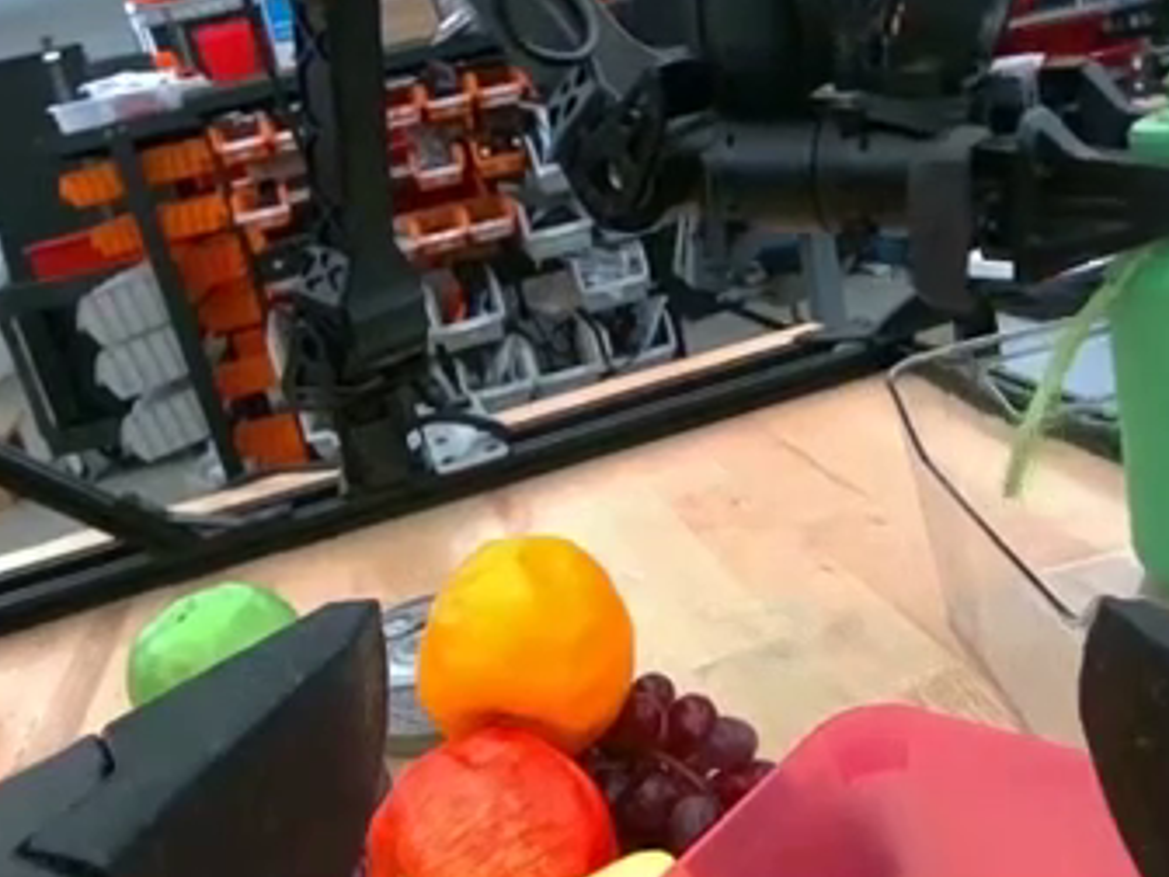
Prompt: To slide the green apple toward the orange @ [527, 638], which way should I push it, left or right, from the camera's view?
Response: Right.

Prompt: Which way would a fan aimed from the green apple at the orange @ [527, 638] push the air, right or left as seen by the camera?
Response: Right.

